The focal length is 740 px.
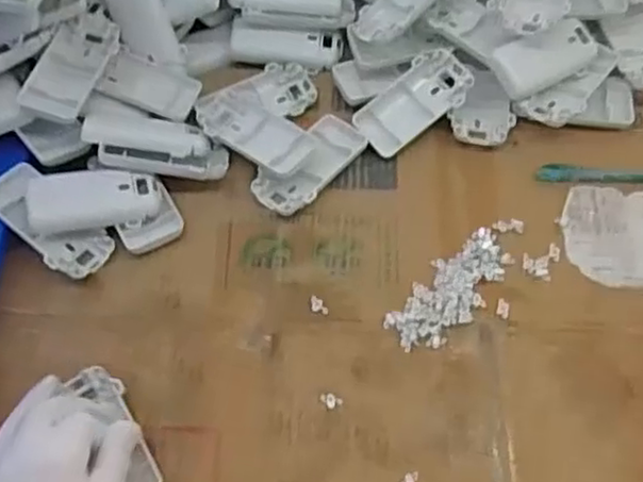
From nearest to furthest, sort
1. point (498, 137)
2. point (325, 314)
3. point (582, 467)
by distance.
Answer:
point (582, 467), point (325, 314), point (498, 137)

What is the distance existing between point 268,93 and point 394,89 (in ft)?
0.335

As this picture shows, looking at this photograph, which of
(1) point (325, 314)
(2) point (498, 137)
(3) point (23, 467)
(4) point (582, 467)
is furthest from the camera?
(2) point (498, 137)

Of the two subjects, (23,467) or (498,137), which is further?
(498,137)

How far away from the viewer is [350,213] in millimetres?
556

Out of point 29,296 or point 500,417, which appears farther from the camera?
point 29,296

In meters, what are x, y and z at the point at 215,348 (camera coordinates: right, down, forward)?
(-0.073, 0.074, 0.507)

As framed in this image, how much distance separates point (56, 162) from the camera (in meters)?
0.551

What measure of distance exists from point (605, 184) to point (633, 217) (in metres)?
0.033

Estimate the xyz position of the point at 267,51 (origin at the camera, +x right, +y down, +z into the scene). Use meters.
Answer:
(-0.045, -0.158, 0.615)

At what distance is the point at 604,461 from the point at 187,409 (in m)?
0.270

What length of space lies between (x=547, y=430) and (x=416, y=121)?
246mm

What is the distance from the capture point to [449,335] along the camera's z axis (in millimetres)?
504

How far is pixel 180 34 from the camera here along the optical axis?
0.617 m

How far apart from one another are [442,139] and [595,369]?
8.18 inches

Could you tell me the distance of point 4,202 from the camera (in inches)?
20.36

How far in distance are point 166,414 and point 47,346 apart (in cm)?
9.8

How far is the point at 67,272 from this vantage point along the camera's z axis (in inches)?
20.45

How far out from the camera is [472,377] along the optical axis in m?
0.490

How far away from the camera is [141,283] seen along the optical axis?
0.533 meters

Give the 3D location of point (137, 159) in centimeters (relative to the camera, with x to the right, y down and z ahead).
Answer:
(-13.7, -6.1, 54.6)

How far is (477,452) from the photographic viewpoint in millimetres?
467

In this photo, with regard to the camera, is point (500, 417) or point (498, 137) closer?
point (500, 417)
